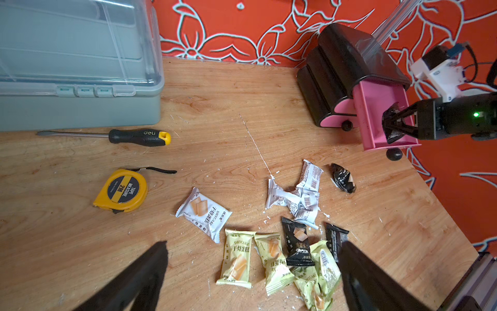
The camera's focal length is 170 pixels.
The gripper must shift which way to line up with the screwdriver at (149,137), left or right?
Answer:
left
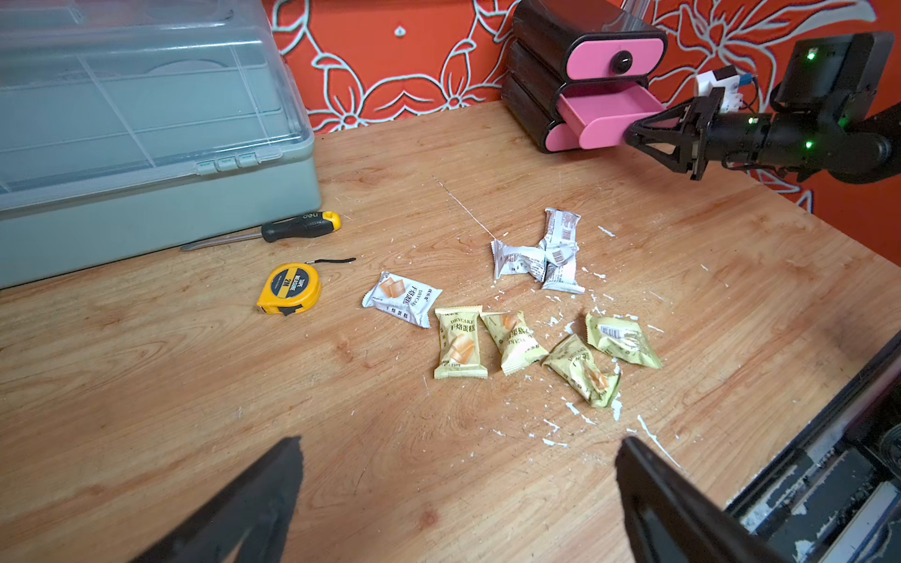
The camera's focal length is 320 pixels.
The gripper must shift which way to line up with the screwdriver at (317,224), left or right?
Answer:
left
